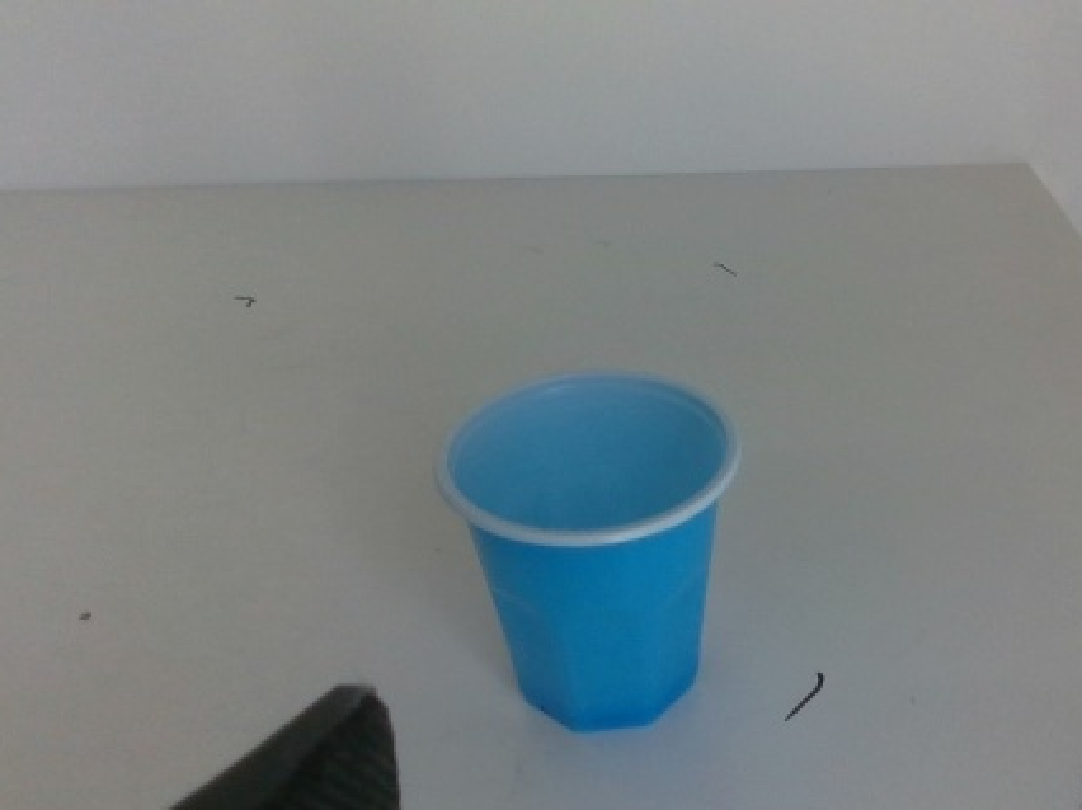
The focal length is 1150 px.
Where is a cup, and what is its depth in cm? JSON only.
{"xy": [587, 468], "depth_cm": 31.8}
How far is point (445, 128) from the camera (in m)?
0.62
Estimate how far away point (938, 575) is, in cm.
35.5
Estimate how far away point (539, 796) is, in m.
0.29
